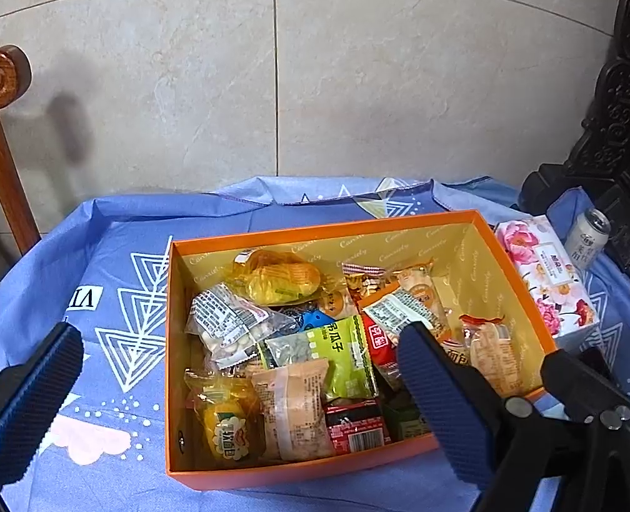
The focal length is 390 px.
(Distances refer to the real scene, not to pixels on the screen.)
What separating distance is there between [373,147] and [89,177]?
1.407ft

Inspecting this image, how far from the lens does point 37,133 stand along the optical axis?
432mm

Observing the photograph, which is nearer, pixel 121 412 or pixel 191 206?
pixel 121 412

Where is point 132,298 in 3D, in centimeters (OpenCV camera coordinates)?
(-22.1, 5.6, 43.2)

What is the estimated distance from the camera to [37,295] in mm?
388

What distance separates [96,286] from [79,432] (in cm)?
19.7

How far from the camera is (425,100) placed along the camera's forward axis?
479mm

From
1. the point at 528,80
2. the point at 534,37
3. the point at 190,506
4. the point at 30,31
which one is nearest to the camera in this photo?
the point at 190,506

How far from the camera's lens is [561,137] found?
0.540 metres

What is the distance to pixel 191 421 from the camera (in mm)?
302

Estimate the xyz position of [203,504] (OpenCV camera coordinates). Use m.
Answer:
(-0.090, 0.235, 0.294)

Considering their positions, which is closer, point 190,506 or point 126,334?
point 190,506

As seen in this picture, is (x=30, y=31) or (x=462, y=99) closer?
(x=30, y=31)

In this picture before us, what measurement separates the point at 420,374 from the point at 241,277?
275 mm

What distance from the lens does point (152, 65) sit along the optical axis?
1.300 ft

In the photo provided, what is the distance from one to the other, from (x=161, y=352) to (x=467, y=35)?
1.758ft

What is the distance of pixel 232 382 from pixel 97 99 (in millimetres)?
393

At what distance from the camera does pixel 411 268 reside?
1.415ft

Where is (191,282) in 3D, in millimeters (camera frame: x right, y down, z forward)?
(-128, 29, 389)

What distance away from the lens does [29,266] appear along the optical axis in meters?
0.373

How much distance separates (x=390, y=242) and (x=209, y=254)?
194 millimetres

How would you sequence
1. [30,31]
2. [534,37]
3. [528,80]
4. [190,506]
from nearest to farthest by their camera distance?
[190,506], [30,31], [534,37], [528,80]

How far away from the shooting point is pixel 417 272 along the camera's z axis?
424mm
